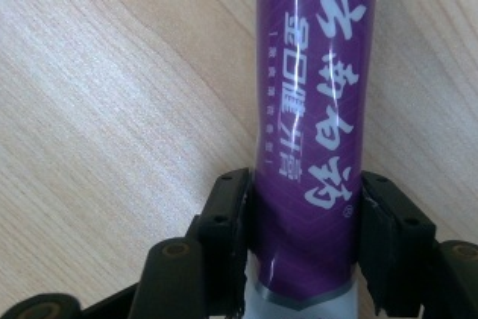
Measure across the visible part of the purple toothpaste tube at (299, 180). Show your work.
True size ~ 2.4 cm
Edge pixels: (254, 178), (360, 184)
Size in pixels = sqrt((360 - 254)**2 + (184 - 178)**2) = 106 px
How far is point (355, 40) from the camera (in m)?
0.065
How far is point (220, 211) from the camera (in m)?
0.072
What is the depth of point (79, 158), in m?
0.106
